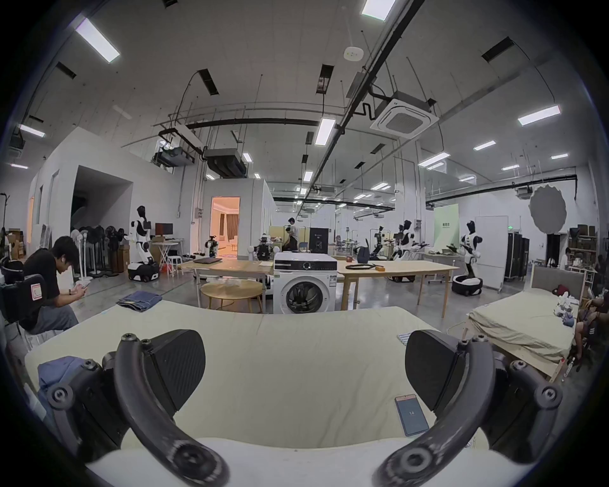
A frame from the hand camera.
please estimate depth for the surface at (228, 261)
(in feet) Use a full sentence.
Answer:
Judging by eye, the surface at (228, 261) is 6.4 ft from the camera.
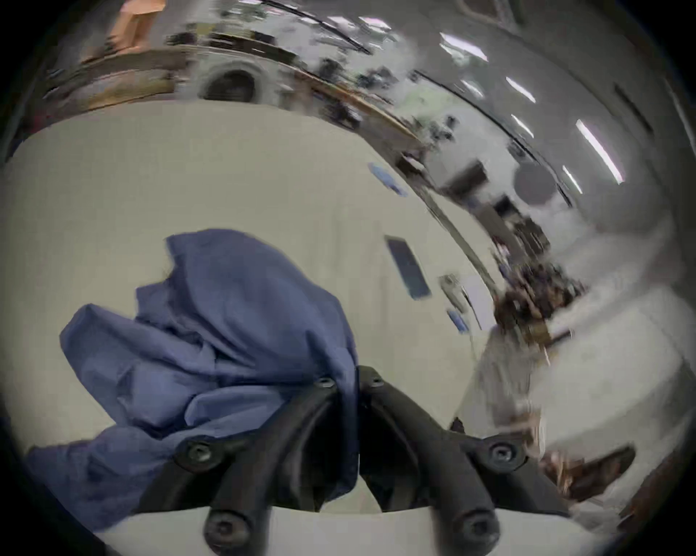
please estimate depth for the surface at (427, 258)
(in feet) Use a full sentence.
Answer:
Judging by eye, the surface at (427, 258) is 1.9 ft from the camera.
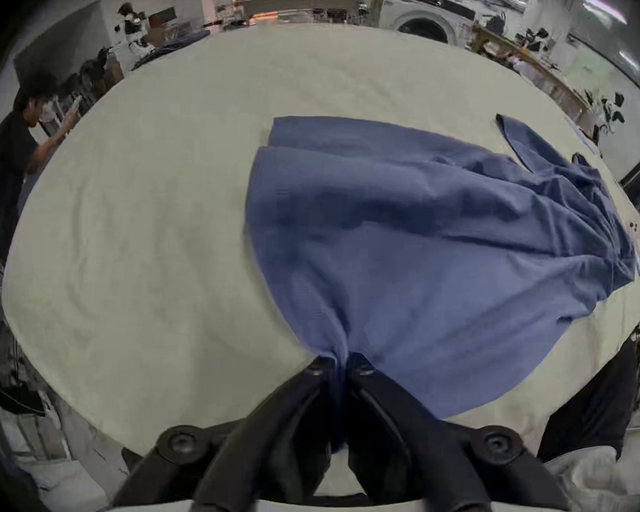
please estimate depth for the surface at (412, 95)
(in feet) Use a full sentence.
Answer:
Judging by eye, the surface at (412, 95) is 0.7 ft from the camera.
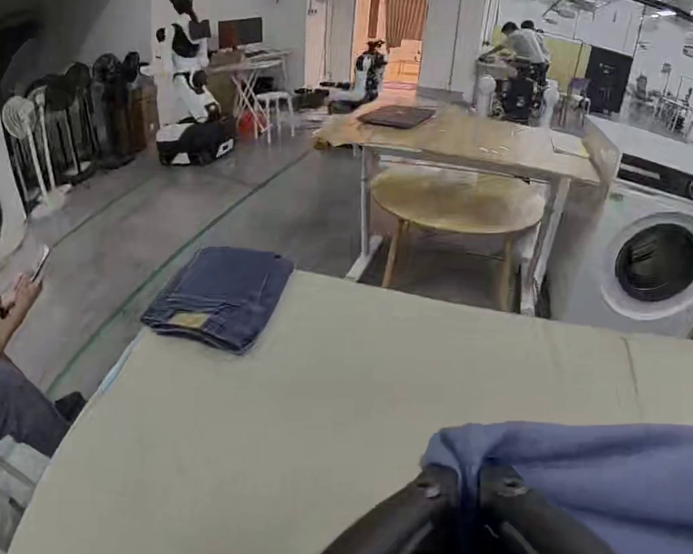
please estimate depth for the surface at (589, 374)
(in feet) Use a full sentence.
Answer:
Judging by eye, the surface at (589, 374) is 2.0 ft from the camera.
